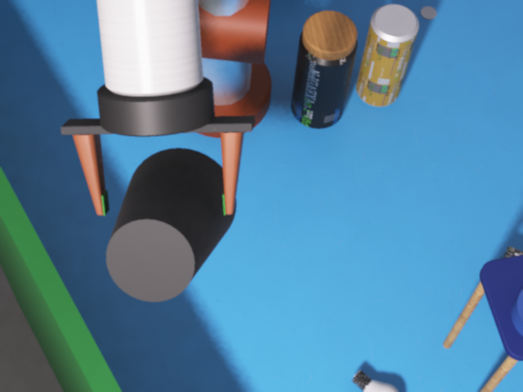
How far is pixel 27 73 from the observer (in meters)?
1.176

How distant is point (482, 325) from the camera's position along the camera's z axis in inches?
41.27

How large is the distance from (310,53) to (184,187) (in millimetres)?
407

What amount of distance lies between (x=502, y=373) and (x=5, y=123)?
0.628 m

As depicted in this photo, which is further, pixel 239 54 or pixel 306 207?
pixel 306 207

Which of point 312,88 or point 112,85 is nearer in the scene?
point 112,85

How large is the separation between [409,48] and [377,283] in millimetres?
262

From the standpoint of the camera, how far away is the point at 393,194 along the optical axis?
1120 mm

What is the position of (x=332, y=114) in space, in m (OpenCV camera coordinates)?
(0.082, -0.094, 1.130)

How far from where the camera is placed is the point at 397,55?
1.084 meters

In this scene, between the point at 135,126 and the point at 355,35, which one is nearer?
the point at 135,126

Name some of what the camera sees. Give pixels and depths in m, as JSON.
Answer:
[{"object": "coin", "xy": [428, 13], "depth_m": 1.246}, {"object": "can", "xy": [386, 54], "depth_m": 1.081}]

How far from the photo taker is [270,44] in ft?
3.982

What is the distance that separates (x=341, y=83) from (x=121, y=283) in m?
0.501

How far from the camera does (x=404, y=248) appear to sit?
1088 mm

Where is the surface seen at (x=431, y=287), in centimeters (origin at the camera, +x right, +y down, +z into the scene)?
(18.5, 10.0, 106.6)

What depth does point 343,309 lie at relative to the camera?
1049 millimetres

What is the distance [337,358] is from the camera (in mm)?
1023
